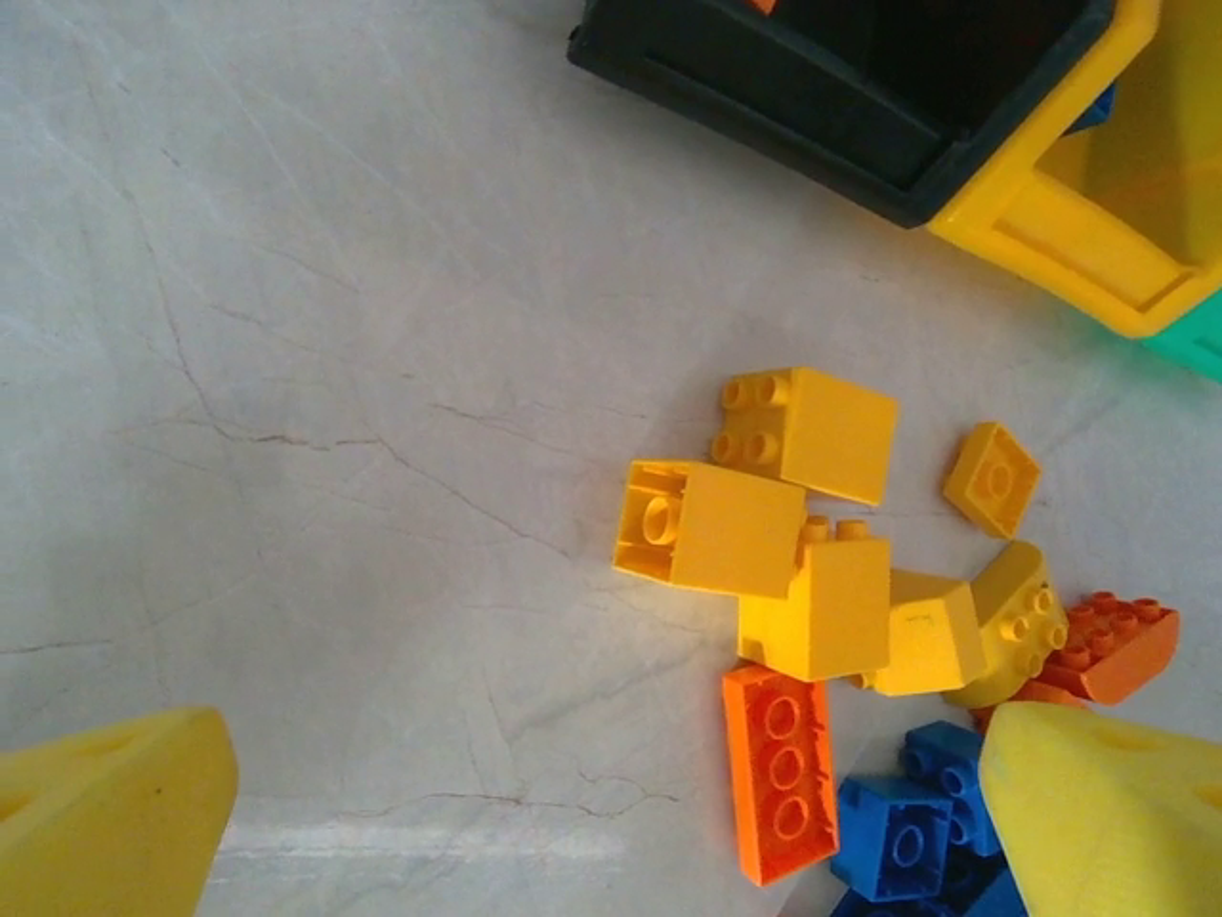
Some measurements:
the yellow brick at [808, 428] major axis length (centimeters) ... 4.9
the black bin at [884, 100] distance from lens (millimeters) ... 197
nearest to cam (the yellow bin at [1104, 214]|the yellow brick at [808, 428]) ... yellow brick
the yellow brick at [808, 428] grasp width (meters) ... 0.031
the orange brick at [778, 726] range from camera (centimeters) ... 22.9
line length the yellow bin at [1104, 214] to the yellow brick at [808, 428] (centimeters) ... 13.0
